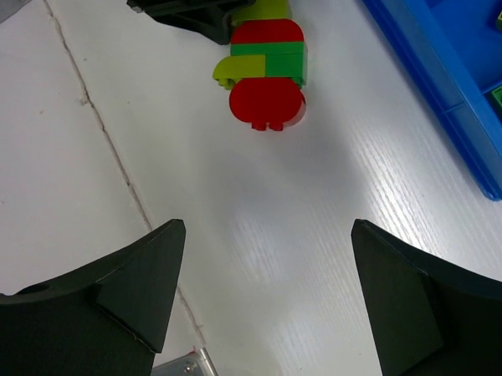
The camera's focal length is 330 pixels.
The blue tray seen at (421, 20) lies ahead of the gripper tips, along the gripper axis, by 12.3 cm.
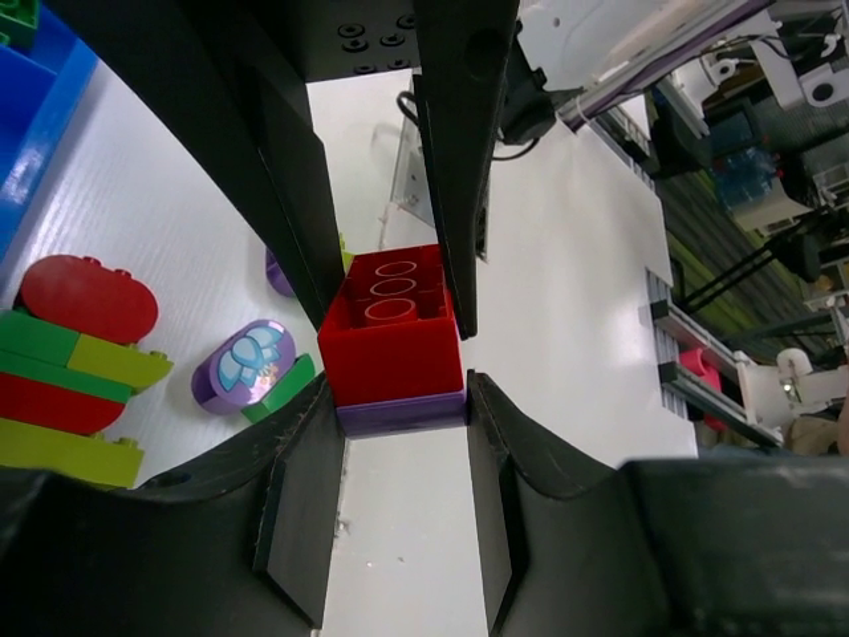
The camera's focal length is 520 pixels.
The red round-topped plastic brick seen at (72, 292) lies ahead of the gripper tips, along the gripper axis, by 9.9 cm.
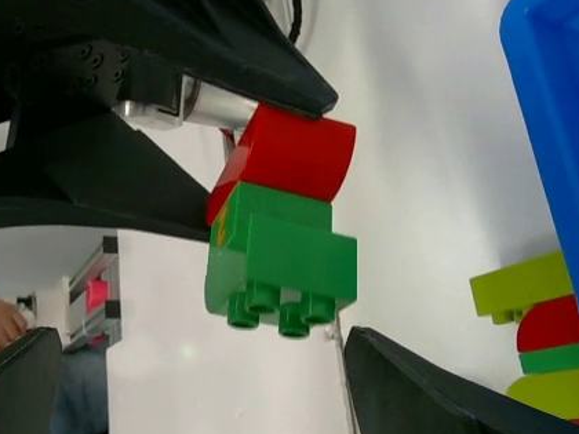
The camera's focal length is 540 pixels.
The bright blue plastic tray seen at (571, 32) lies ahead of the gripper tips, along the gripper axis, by 10.3 cm.
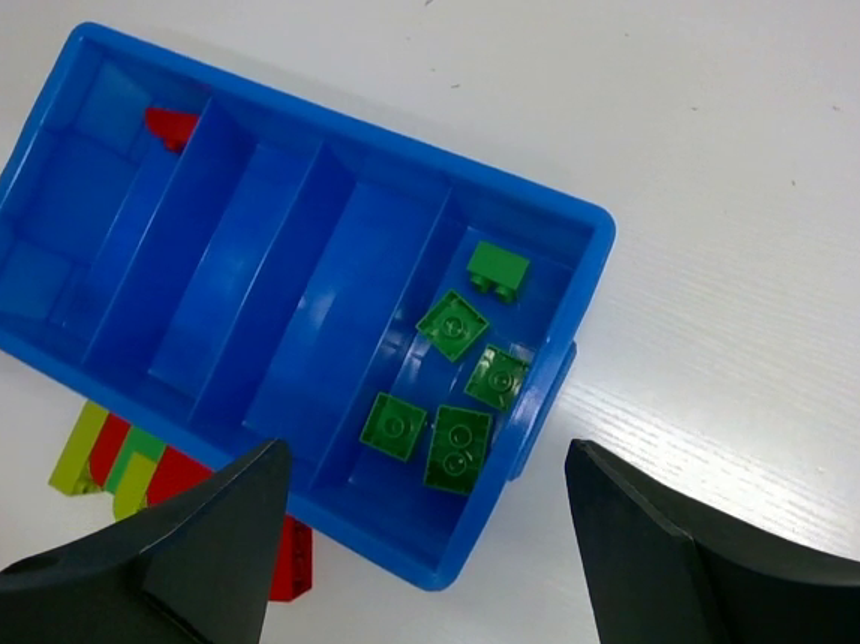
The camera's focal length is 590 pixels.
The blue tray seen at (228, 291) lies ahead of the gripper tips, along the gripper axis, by 22.1 cm.
